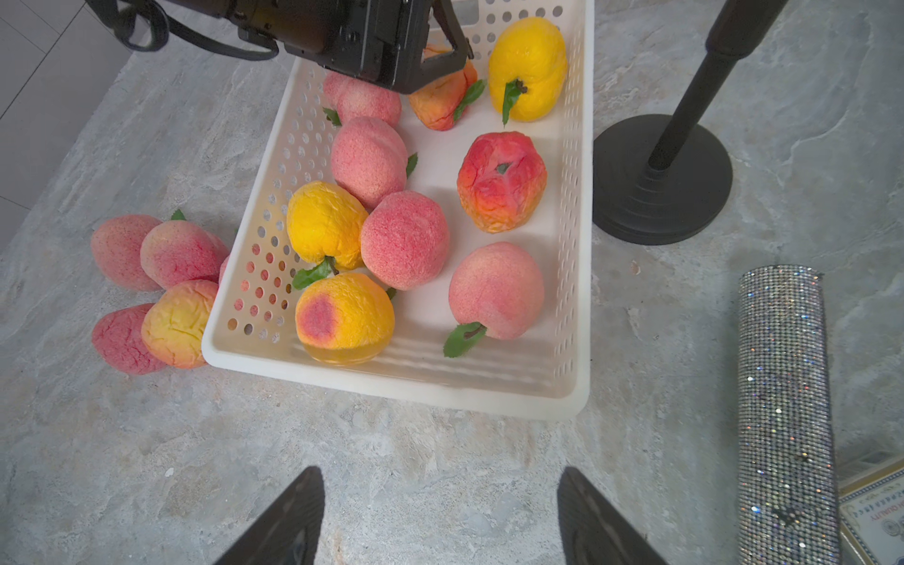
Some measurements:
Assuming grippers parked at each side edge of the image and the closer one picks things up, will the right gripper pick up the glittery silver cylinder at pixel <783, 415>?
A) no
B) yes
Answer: B
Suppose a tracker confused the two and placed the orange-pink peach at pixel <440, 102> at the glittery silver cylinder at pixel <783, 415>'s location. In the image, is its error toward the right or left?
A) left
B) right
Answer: B
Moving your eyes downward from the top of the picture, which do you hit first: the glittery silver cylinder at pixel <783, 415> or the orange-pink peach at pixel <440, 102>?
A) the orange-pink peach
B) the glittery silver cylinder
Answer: A
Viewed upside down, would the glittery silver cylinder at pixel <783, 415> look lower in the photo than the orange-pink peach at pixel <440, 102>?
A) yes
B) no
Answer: B
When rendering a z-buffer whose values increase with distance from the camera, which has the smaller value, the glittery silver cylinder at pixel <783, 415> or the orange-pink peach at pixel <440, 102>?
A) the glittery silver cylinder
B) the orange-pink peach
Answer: A
